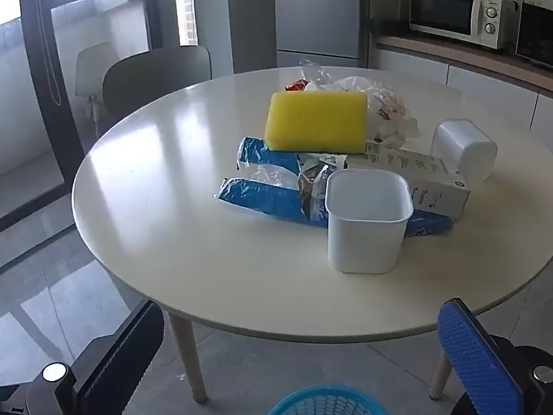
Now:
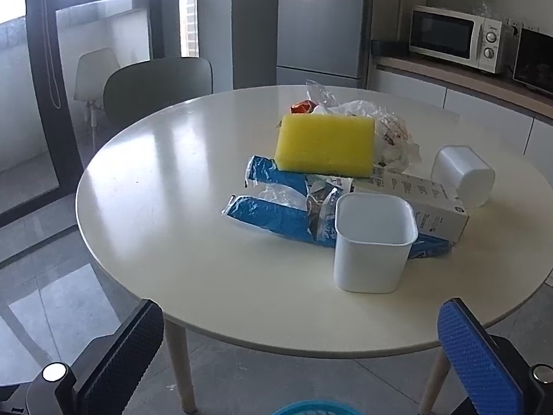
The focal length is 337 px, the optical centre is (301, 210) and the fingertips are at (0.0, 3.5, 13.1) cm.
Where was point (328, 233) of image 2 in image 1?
[322, 213]
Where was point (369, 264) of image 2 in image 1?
[363, 243]
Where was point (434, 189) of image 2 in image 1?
[433, 164]
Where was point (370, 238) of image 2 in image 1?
[363, 216]
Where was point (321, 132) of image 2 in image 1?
[311, 108]
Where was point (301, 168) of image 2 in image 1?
[292, 147]
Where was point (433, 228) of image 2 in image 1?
[433, 204]
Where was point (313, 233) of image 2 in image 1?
[307, 213]
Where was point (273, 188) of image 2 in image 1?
[265, 169]
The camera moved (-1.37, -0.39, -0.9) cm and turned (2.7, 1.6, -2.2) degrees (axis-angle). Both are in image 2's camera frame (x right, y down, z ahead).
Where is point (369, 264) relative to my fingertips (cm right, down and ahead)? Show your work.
In image 1: (363, 243)
Lens distortion: small
With the camera's turn undone = (363, 243) rotated by (-2.7, -1.6, 2.2) degrees = (352, 261)
Disparity in x = 352 - 369 = -17 px
Pixels from centre = 352 - 301 = 51 px
Depth = (focal length * move right - pixels from centre * move ahead) / disparity = (337 * (-1.37) - 51 * (-0.9)) / (-17) = (-461.69 - (-45.9)) / (-17) = -415.79 / (-17) = 24.5 cm
Right of the camera: about 5.1 cm
Down from the camera: about 4.0 cm
From the fingertips = (right, down, depth) - fingertips = (5.1, 4.0, 24.5) - (0.0, 3.5, 13.1) = (5.1, 0.5, 11.4) cm
Between the fingers? no
